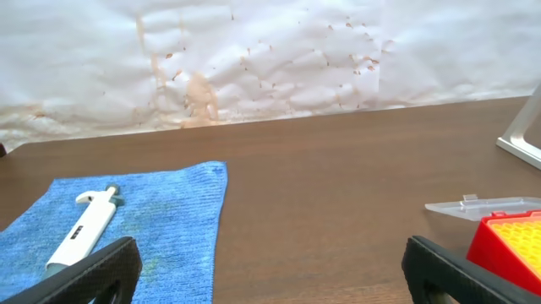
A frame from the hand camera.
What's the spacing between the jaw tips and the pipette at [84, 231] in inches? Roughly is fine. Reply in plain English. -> Straight-line range from the fingertips to the pipette at [84, 231]: 12 in.
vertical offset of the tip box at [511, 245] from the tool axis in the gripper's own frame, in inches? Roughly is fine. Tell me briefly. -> It's 4 in down in the gripper's frame.
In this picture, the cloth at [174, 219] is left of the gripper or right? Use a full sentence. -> The side of the gripper that the cloth at [174, 219] is on is the left.
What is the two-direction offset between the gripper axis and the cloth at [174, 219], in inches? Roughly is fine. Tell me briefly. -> Shift 5 in to the left and 6 in down.
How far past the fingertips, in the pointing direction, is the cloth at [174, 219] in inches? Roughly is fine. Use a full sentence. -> Along the gripper's pointing direction, the cloth at [174, 219] lies ahead of the fingertips by 8 in.
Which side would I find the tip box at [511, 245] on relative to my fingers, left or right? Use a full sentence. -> For alignment with the tip box at [511, 245], the direction of travel is right.
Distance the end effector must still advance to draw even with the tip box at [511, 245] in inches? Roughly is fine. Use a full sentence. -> The forward offset of the tip box at [511, 245] from the gripper's fingertips along the tool axis is 4 in.
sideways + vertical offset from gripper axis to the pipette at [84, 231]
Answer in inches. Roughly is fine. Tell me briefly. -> You'd move 9 in to the left and 6 in down.
